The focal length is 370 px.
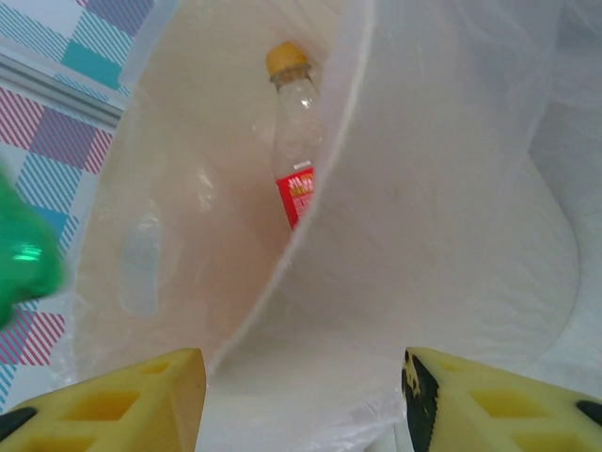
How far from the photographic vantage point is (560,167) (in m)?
0.320

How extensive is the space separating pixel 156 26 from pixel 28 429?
0.922ft

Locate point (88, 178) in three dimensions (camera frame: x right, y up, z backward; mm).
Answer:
(-391, 92, -691)

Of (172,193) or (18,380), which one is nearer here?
(172,193)

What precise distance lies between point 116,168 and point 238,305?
0.472 ft

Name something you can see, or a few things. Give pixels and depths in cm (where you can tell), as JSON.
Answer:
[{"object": "red label", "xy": [296, 193], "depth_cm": 25.9}, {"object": "liner", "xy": [470, 113]}]

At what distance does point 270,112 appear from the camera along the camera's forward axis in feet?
1.022

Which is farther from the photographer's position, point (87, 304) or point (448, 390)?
point (87, 304)

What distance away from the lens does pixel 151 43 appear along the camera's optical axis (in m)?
0.270

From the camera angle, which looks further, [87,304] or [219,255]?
[219,255]

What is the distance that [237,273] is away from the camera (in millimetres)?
308

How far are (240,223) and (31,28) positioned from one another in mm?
468

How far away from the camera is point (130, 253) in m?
0.271

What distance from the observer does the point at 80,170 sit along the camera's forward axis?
26.83 inches

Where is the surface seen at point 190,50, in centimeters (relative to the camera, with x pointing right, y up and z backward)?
(-8.0, 13.2, -27.5)

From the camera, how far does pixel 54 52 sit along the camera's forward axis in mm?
559

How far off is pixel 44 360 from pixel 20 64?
49.7 centimetres

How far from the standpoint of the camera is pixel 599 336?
10.61 inches
